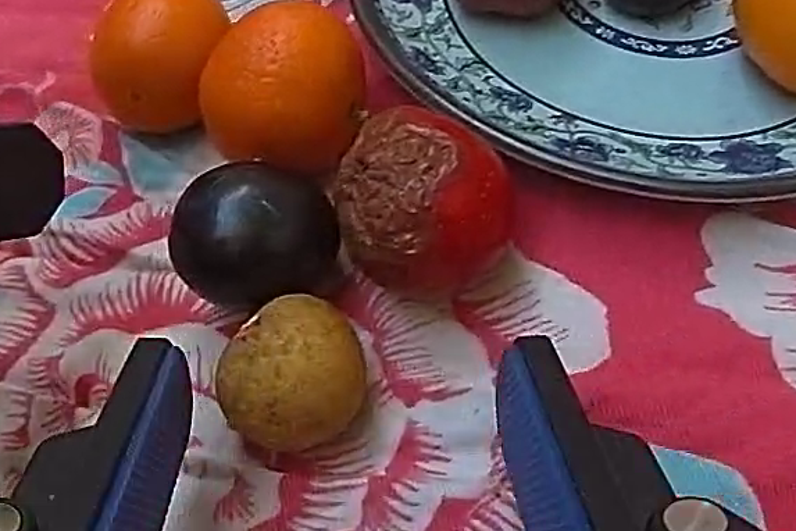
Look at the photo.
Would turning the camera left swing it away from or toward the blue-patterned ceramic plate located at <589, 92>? away from
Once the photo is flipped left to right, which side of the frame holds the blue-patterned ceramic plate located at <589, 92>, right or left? left
